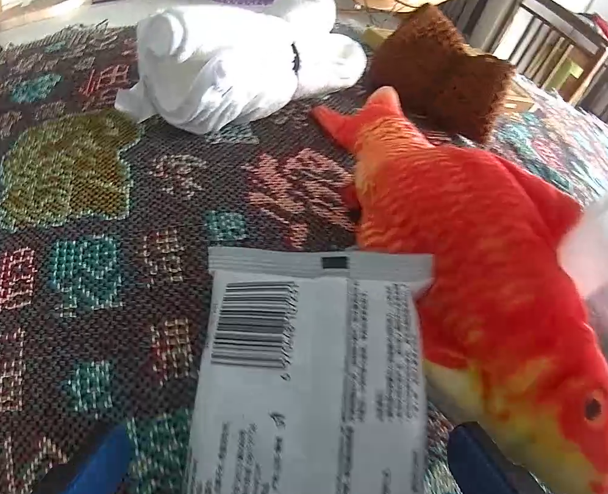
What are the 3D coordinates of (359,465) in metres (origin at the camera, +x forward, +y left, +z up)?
(0.091, -0.016, -0.060)

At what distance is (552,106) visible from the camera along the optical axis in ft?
1.540

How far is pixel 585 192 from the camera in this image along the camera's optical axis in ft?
1.048

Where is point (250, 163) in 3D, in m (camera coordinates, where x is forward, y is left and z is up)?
(0.206, 0.029, 0.048)

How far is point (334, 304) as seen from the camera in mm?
122

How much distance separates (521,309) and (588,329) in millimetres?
33

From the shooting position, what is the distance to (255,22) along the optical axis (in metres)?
0.182

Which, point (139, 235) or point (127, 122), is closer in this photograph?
point (139, 235)

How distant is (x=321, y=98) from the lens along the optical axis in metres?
0.267

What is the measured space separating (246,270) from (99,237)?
0.252ft

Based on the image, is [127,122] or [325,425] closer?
[325,425]

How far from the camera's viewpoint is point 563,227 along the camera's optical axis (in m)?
0.143

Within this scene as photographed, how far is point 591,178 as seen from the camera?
0.351 metres

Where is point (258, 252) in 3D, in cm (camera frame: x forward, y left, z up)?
(14.2, 1.7, -0.2)

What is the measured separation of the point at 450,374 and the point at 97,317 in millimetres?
138

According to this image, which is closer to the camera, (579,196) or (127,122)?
(127,122)

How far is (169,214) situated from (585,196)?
0.388 metres

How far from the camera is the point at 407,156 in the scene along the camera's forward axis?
16.6 centimetres

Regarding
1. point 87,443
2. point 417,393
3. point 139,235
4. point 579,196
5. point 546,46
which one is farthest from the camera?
point 546,46

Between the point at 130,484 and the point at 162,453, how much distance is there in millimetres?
17

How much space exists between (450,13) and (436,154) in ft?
8.890

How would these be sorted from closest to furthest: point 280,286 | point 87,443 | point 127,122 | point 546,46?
point 87,443 → point 280,286 → point 127,122 → point 546,46

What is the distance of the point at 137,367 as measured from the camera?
0.126m
